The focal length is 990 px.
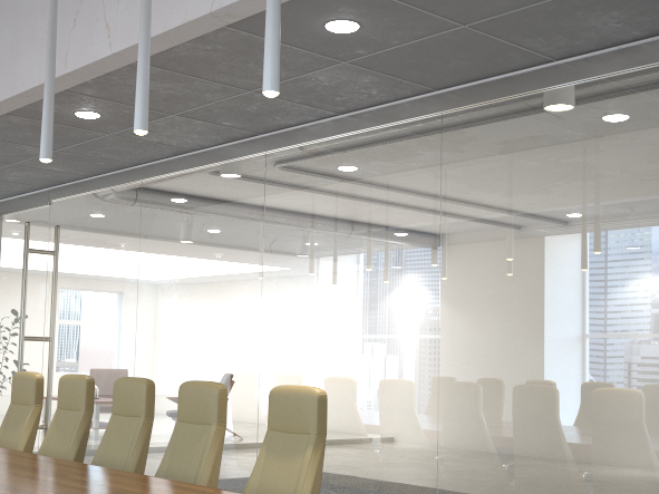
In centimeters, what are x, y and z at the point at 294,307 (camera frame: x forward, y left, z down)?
(814, 29, 50)

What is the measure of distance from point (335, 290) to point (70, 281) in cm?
434

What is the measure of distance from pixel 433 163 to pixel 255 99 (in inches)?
56.4

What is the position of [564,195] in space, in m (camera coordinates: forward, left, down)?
(6.33, -1.49, -0.32)

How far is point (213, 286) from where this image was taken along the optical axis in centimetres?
900

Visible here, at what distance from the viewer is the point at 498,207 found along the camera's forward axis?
6700 millimetres

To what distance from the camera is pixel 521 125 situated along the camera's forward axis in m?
6.63

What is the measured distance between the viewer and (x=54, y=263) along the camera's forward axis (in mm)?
11332

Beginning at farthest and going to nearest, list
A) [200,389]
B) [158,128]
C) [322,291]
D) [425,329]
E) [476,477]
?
1. [158,128]
2. [322,291]
3. [425,329]
4. [476,477]
5. [200,389]

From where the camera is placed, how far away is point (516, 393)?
644 cm

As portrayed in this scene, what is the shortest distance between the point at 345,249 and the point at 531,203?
5.77ft

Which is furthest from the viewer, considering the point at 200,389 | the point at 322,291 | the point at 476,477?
the point at 322,291

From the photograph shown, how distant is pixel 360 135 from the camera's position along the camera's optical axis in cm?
776

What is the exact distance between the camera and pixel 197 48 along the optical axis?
6.29 meters

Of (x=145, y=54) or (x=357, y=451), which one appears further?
(x=357, y=451)

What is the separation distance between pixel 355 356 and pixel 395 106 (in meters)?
1.92

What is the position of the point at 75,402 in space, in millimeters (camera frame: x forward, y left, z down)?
(7103, 1849, 1127)

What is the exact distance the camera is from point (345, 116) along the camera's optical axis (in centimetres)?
787

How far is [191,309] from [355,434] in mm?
2438

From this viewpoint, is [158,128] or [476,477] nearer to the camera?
[476,477]

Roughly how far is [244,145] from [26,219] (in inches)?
172

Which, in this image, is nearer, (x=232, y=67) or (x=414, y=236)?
(x=232, y=67)

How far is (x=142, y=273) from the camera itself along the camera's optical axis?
9912 mm
